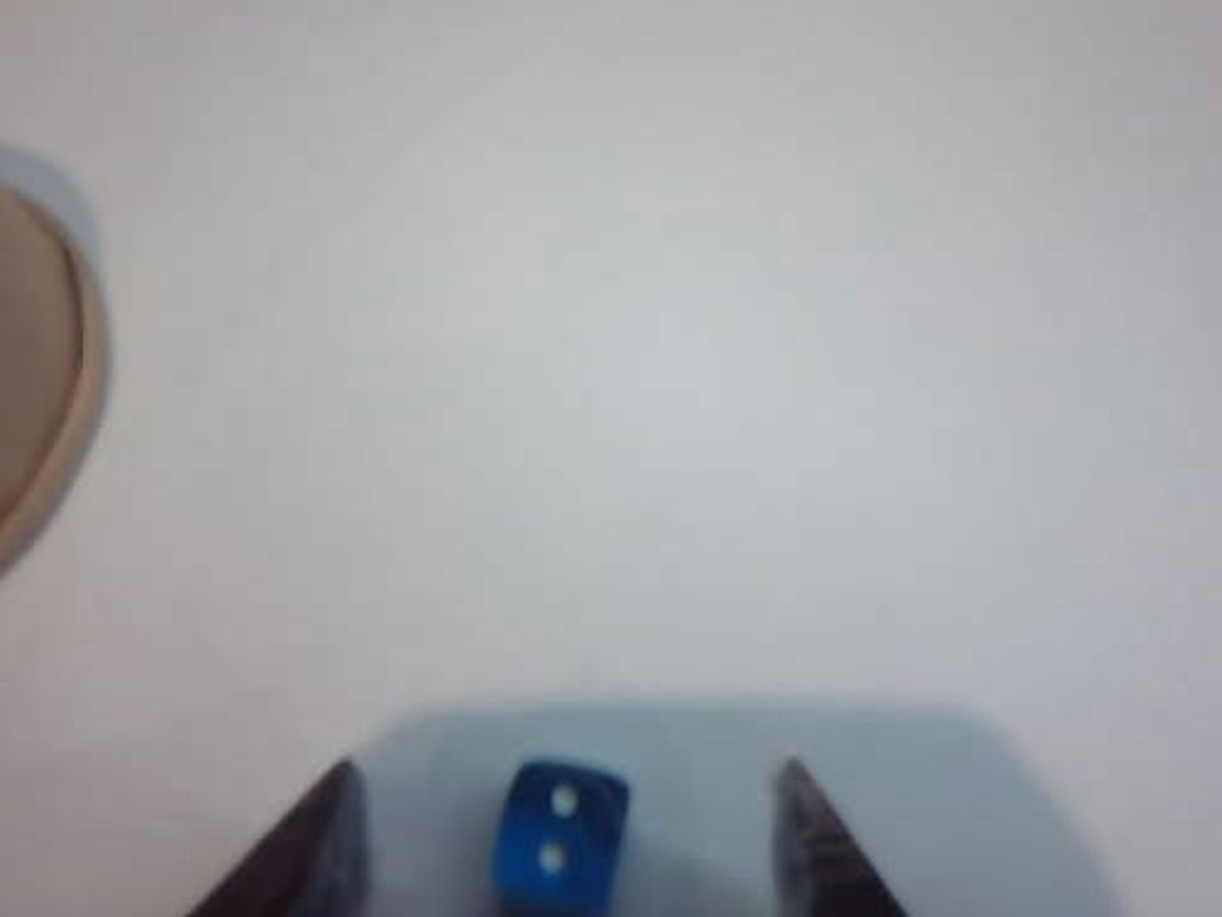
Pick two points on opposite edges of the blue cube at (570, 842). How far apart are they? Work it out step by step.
True size ≈ 1.1 cm
Opposite edges: (498, 828), (616, 851)
Size in pixels = √((616 - 498)² + (851 - 828)²) = 120 px
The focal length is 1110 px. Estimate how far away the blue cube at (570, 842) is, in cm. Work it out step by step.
Distance = focal length × true size / size in pixels = 1110 × 1.1 / 120 = 10.2 cm
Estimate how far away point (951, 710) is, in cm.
12.3
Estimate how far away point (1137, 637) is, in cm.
12.8
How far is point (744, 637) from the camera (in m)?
0.13
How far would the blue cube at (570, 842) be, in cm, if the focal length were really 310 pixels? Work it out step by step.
Distance = focal length × true size / size in pixels = 310 × 1.1 / 120 = 2.8 cm
